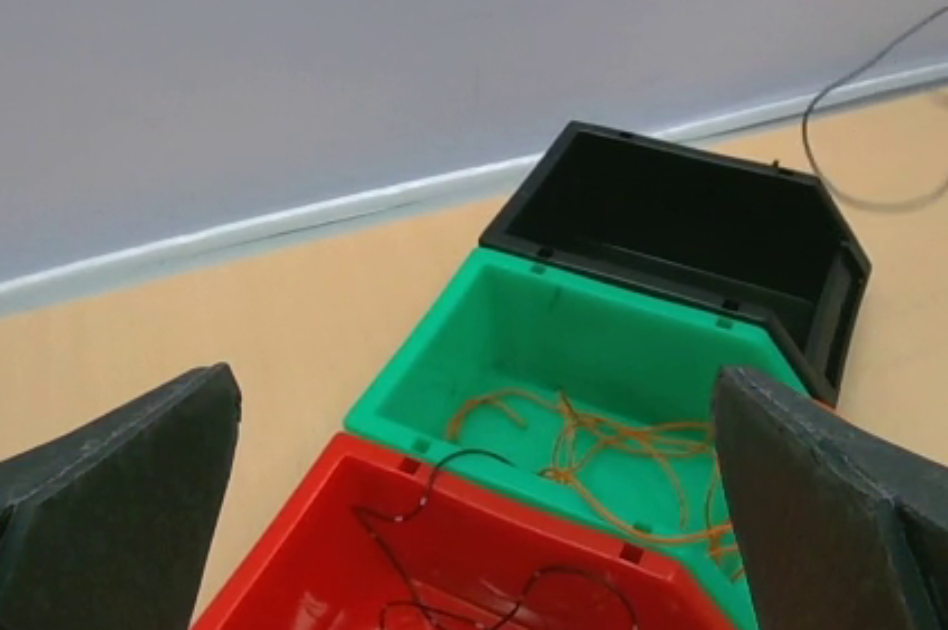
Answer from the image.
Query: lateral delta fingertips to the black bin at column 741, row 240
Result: 13.5 centimeters right.
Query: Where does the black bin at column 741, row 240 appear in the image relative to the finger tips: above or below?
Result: Above.
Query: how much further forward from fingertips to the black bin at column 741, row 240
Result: Approx. 24.1 centimeters.
